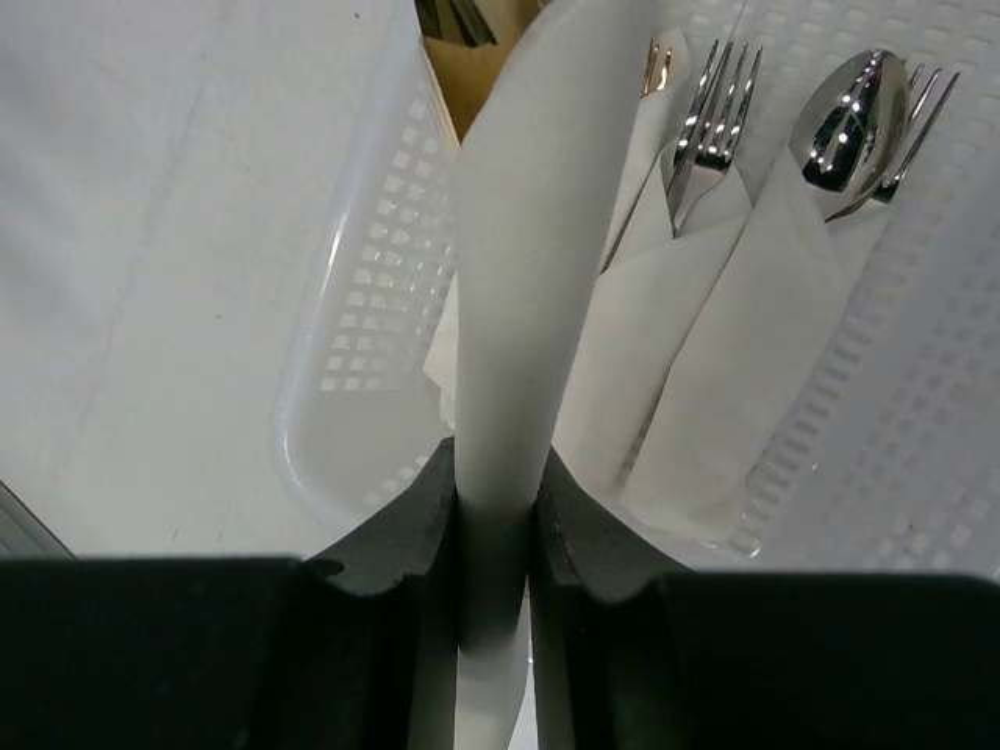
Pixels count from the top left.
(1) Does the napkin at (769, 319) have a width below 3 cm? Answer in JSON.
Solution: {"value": false}
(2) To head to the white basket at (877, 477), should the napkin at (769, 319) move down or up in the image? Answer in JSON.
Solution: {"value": "down"}
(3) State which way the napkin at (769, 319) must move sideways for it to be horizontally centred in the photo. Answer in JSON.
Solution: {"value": "left"}
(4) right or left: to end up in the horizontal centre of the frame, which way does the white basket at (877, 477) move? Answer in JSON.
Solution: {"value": "left"}
